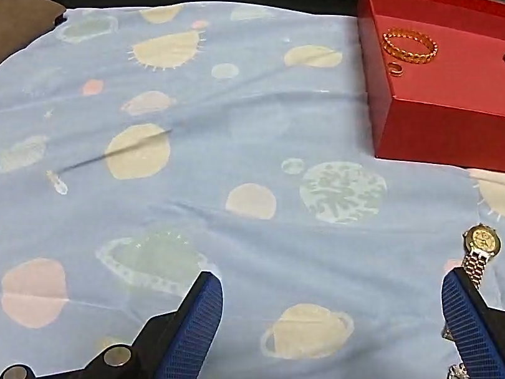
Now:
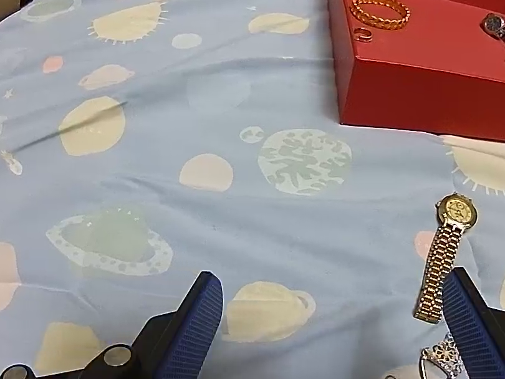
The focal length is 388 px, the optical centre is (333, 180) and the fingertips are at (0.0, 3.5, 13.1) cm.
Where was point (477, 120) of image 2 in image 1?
[502, 154]
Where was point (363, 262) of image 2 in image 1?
[396, 287]
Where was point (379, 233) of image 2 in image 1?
[411, 260]
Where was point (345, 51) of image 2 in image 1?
[379, 87]
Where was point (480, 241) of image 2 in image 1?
[503, 269]
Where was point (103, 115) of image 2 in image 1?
[148, 141]
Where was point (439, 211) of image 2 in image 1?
[466, 240]
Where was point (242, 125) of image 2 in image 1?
[284, 157]
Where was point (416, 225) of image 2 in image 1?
[445, 254]
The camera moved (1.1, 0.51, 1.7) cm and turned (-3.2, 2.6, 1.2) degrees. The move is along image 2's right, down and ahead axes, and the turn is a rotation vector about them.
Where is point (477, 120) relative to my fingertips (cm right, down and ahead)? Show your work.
Same point in image 1: (502, 154)
Lens distortion: too large to triangulate
Depth ≈ 23.7 cm
Right of the camera ≈ 9.3 cm
Down from the camera ≈ -3.9 cm
Offset = (right, down, depth) - fingertips = (9.3, -3.9, 23.7) - (0.0, 3.5, 13.1) = (9.3, -7.4, 10.6) cm
Would the fingertips close on that exact spot? no
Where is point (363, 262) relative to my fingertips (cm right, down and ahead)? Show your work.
Same point in image 1: (396, 287)
Lens distortion: too large to triangulate
Depth ≈ 18.2 cm
Right of the camera = (x - centre x) × depth / focal length = (363 - 333) × 18.2 / 388 = 1.4 cm
Down from the camera = (y - centre y) × depth / focal length = (262 - 180) × 18.2 / 388 = 3.8 cm
Offset = (right, down, depth) - fingertips = (1.4, 3.8, 18.2) - (0.0, 3.5, 13.1) = (1.4, 0.3, 5.1) cm
Would the fingertips close on that exact spot? no
